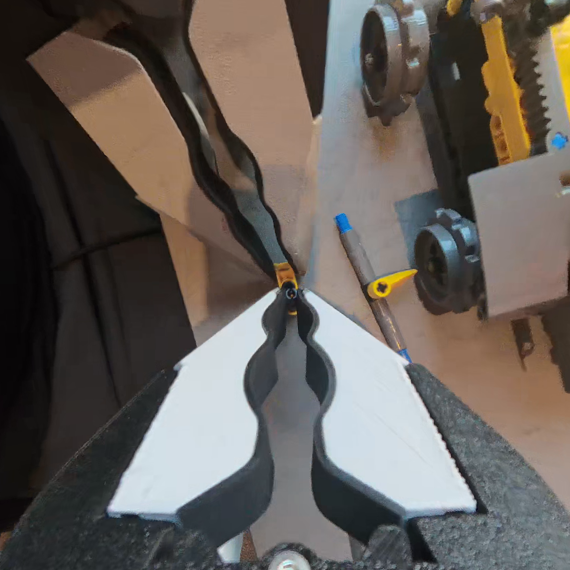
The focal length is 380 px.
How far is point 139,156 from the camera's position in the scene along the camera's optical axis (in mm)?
119

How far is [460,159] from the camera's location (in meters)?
0.148

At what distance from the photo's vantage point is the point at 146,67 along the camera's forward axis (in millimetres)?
106

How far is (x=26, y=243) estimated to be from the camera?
250 millimetres

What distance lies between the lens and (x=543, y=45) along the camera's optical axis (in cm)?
11.6

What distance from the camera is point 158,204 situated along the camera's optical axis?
0.129 m

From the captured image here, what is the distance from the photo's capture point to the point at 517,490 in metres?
0.062

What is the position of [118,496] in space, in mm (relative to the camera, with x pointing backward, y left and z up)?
(-62, 29, -37)

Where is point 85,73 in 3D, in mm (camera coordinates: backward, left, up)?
(-105, 51, 52)

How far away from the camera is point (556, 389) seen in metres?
0.160

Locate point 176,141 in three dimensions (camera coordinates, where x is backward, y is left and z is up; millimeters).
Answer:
(-117, 31, 40)

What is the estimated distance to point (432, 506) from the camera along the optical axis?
0.194 ft

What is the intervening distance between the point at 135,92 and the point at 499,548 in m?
0.129

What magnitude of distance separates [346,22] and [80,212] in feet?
0.668
